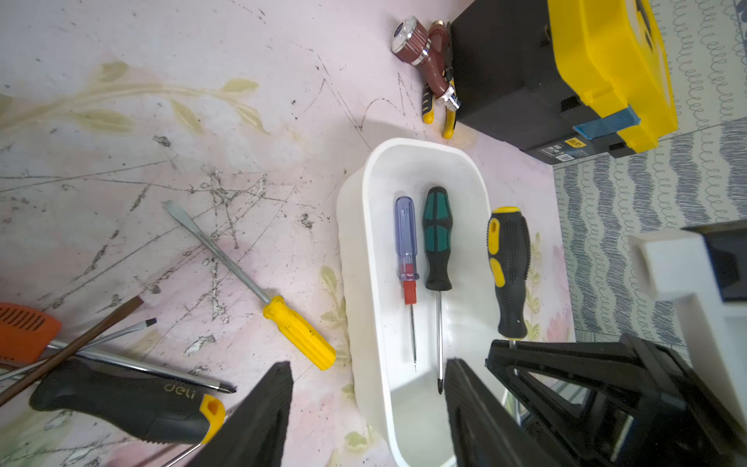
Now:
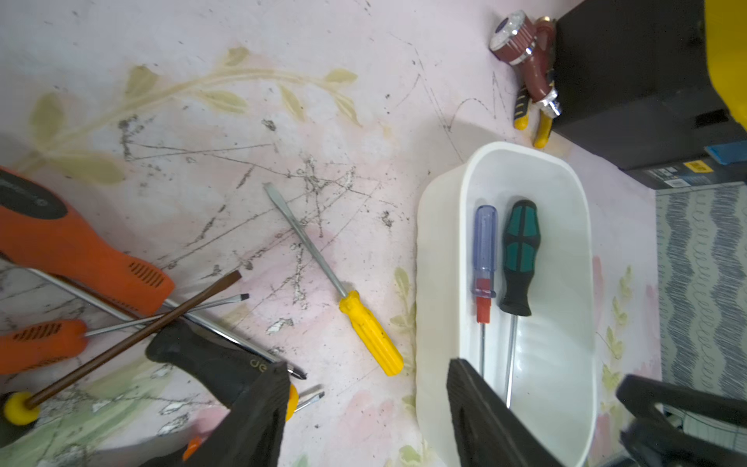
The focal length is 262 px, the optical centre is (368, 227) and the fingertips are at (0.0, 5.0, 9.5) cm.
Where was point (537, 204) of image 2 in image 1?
[448, 189]
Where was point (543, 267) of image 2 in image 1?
[459, 244]
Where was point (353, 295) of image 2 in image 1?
[276, 299]
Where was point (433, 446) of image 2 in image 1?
[375, 427]
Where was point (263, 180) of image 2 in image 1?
[162, 199]
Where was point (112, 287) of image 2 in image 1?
out of view
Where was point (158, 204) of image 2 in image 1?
[29, 239]
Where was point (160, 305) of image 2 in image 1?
[44, 349]
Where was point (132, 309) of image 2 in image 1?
[5, 360]
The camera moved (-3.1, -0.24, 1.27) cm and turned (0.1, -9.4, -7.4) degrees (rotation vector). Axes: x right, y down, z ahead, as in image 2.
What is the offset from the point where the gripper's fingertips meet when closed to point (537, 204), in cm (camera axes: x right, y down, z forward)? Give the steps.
In image 1: (448, 189)
Lens distortion: small
Corrected for the turn = (448, 189) rotated by (-0.1, 9.4, 7.4) degrees = (502, 201)
Shift in x = 502 - 537 = -35 px
Pixels from centre = 502 - 368 = 134 px
Depth = (focal length * move right - pixels from centre * move ahead) / shift = (262 * (-3.1) - 134 * 1.27) / (-35) = (-812.2 - 170.18) / (-35) = -982.38 / (-35) = 28.1 cm
Right of the camera ~ 18.2 cm
Down from the camera ~ -2.3 cm
From the fingertips = (right, down, depth) - fingertips = (18.2, -2.3, 28.1) - (0.0, 5.0, 9.5) = (18.2, -7.3, 18.6) cm
Between the fingers? no
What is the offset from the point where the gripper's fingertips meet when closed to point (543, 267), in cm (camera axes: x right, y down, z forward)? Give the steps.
In image 1: (459, 244)
Lens distortion: small
Corrected for the turn = (459, 244) rotated by (-0.1, 9.4, 7.4) degrees = (507, 261)
Shift in x = 507 - 543 = -36 px
Pixels from centre = 507 - 368 = 139 px
Depth = (focal length * move right - pixels from centre * move ahead) / shift = (262 * (-3.1) - 139 * 1.27) / (-36) = (-812.2 - 176.53) / (-36) = -988.73 / (-36) = 27.5 cm
Right of the camera ~ 18.4 cm
Down from the camera ~ 3.9 cm
From the fingertips = (right, down, depth) - fingertips = (18.4, 3.9, 27.5) - (0.0, 5.0, 9.5) = (18.4, -1.1, 18.0) cm
Between the fingers? no
